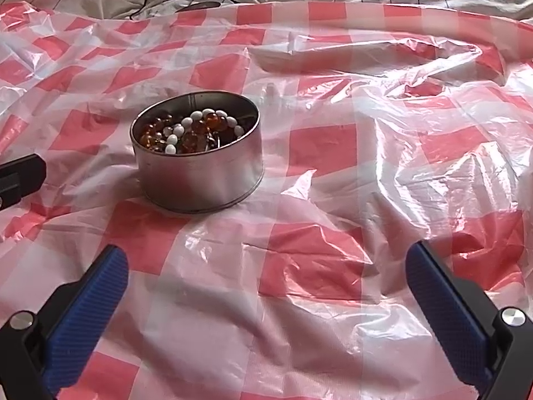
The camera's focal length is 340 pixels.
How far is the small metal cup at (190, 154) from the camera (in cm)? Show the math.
Physical size ~ 8.9 cm
Edge pixels: (138, 166), (260, 139)
Size in pixels = sqrt((260 - 138)**2 + (166 - 139)**2) = 125 px
Depth = focal length * physical size / size in pixels = 340 * 8.9 / 125 = 24.2 cm
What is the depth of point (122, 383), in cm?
13.8
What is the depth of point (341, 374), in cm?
13.6
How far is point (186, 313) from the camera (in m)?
0.168
